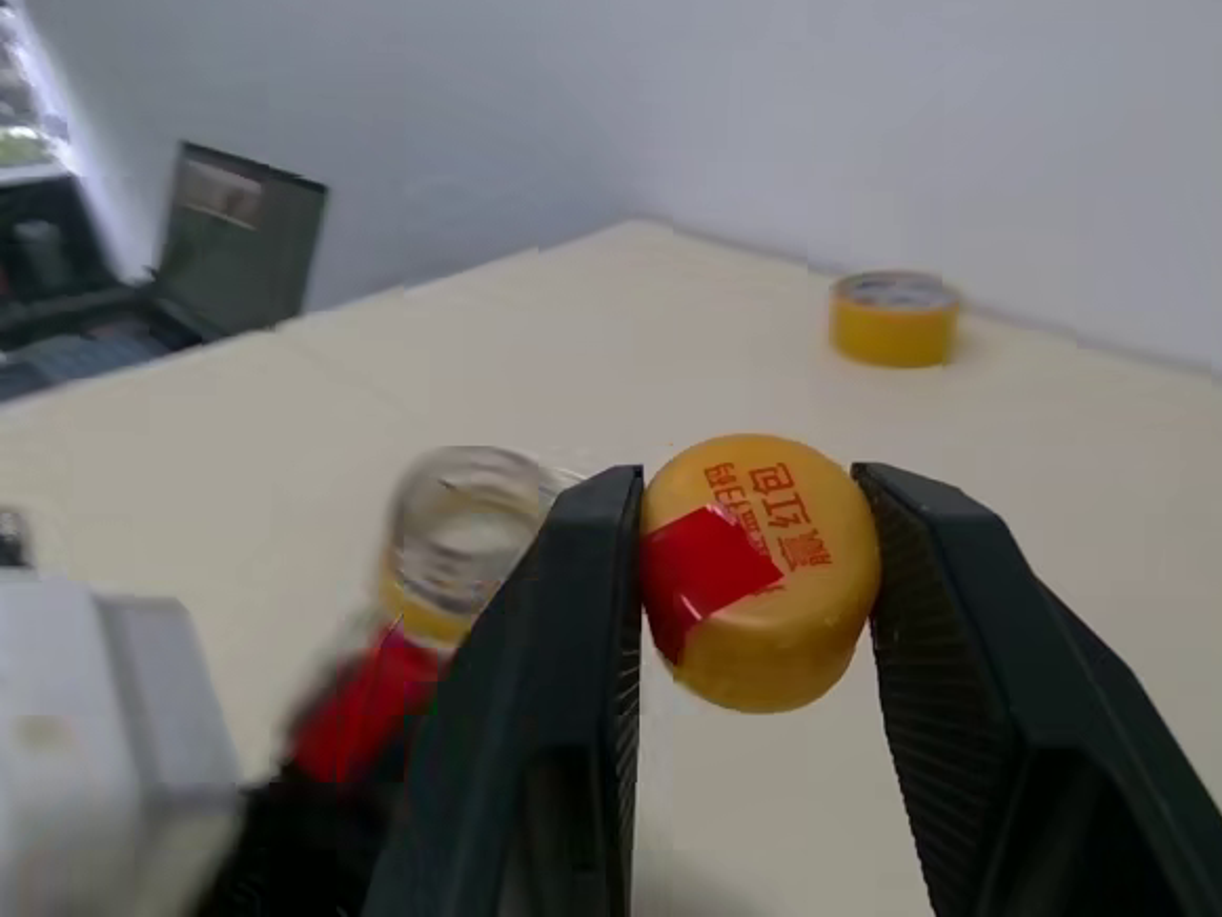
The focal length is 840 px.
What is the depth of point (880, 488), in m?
0.091
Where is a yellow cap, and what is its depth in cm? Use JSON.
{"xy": [758, 566], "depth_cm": 8.3}
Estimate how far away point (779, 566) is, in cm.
8.3
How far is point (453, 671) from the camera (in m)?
0.067
